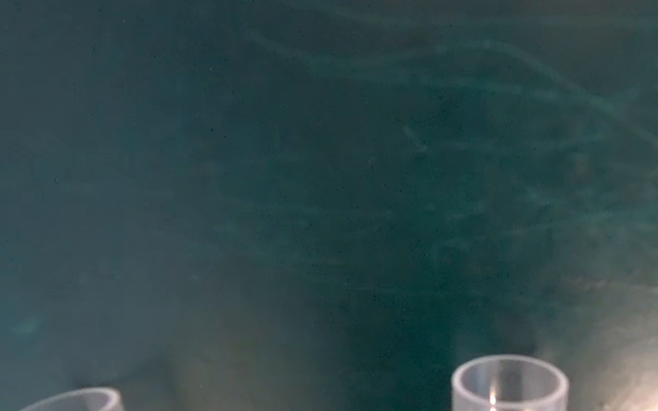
1. depth from camera for the spot at pixel column 70, row 278
1: 186 millimeters
2: 89 millimeters
3: 817 millimeters
4: 390 millimeters
2
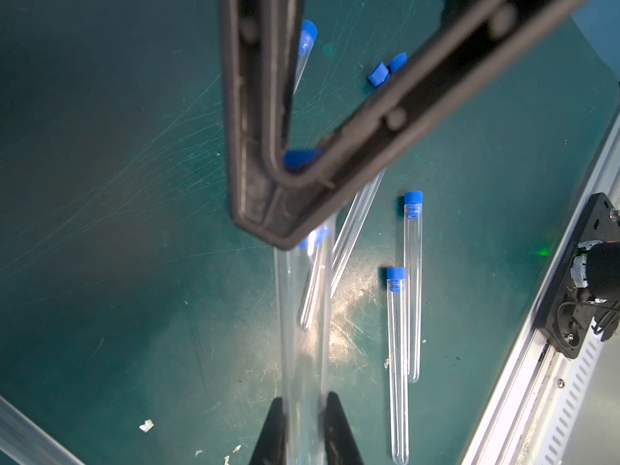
2. depth from camera for the spot at pixel column 185, row 223
1: 81 millimeters
2: 393 millimeters
3: 865 millimeters
4: 179 millimeters
4
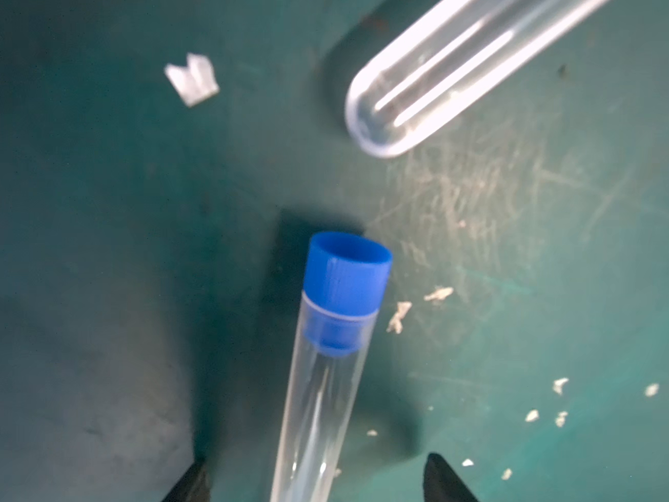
3. depth from camera for the spot at pixel column 415, row 303
1: 118 millimeters
2: 170 millimeters
3: 82 millimeters
4: 245 millimeters
3
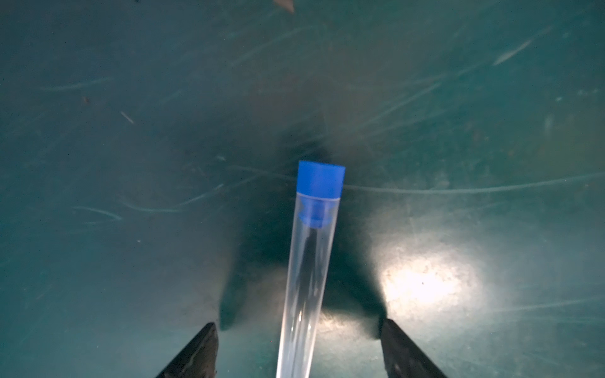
4. depth from camera for the spot at pixel column 487, row 200
1: 77 millimeters
2: 46 millimeters
1
